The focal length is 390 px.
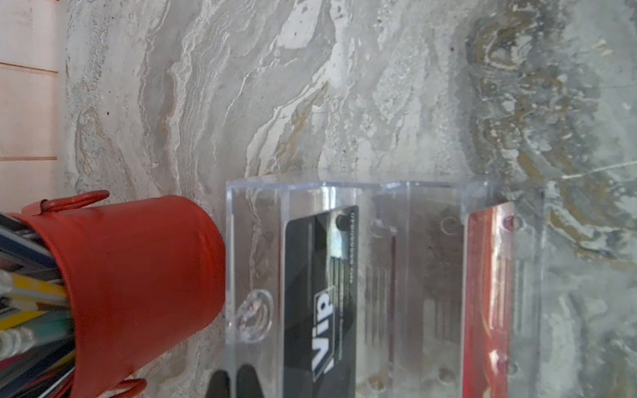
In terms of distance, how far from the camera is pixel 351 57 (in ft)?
0.700

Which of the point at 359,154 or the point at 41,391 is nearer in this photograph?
the point at 41,391

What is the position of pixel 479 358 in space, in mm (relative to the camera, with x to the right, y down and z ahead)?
(59, 57, 173)

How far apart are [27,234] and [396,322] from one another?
0.183 metres

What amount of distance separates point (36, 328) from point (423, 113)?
7.46 inches

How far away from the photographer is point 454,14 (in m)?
0.197

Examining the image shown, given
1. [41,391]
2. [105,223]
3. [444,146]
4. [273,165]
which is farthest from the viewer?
[273,165]

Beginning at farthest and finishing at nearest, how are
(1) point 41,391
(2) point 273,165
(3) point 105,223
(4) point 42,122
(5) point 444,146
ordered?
1. (4) point 42,122
2. (2) point 273,165
3. (5) point 444,146
4. (3) point 105,223
5. (1) point 41,391

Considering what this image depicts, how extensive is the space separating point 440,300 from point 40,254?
0.185 metres

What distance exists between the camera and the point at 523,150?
0.639ft

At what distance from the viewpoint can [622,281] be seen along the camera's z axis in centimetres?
19.0

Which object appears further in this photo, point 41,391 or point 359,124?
point 359,124

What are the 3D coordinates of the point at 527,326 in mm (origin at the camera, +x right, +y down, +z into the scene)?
(89, 52, 202)

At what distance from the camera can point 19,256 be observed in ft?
0.440

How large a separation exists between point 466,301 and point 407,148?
7.8cm

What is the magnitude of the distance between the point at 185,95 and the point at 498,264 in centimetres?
19.9

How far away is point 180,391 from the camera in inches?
10.89

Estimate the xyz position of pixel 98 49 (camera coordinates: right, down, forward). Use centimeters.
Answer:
(-17.7, -11.2, 27.6)

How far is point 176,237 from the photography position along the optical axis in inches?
8.49

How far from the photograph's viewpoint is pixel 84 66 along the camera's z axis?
283mm

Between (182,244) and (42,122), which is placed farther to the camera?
(42,122)

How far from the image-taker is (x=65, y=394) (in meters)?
0.160

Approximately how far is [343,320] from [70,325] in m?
0.110
